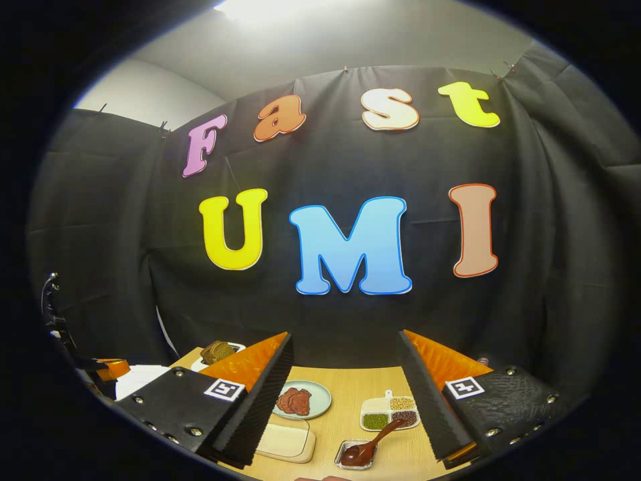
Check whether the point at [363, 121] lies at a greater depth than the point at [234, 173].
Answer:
No.
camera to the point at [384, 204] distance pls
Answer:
It's 534 mm away.
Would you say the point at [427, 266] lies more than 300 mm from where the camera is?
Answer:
Yes.
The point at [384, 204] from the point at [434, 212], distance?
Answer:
Roughly 137 mm.
